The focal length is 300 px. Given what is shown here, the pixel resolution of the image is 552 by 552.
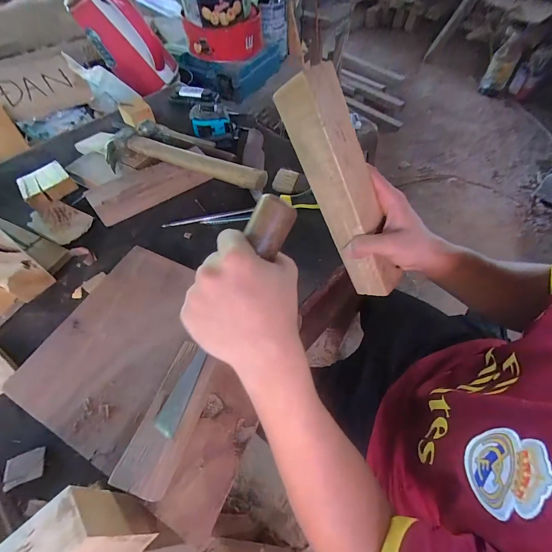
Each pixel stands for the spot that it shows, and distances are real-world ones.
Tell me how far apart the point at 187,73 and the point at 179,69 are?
0.077ft

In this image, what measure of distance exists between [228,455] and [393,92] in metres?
2.489

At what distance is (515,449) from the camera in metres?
0.185

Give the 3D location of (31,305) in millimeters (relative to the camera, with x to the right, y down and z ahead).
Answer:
(-314, 39, 385)

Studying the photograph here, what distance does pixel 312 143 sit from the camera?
29.6 cm

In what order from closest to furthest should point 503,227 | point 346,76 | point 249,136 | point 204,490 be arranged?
1. point 204,490
2. point 249,136
3. point 503,227
4. point 346,76

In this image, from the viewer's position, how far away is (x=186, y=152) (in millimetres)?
462

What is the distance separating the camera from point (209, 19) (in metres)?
0.695

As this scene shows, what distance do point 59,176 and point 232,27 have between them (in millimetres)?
549

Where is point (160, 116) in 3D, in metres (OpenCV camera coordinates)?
(-0.248, -0.343, 0.650)

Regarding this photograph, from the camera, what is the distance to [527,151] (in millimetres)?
2101

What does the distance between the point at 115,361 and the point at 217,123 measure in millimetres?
433

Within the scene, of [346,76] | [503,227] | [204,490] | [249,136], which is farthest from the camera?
[346,76]

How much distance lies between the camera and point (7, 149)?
583 mm

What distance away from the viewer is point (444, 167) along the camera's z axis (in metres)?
1.800

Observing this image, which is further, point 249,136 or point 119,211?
point 249,136

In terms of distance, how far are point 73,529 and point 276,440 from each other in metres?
0.137

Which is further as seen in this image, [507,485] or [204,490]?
[204,490]

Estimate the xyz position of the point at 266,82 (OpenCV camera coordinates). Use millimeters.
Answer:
(-35, -702, 1094)

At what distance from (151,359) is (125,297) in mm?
90

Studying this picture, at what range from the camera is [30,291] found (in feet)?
1.205

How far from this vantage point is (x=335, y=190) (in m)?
0.311

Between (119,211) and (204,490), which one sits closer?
(204,490)
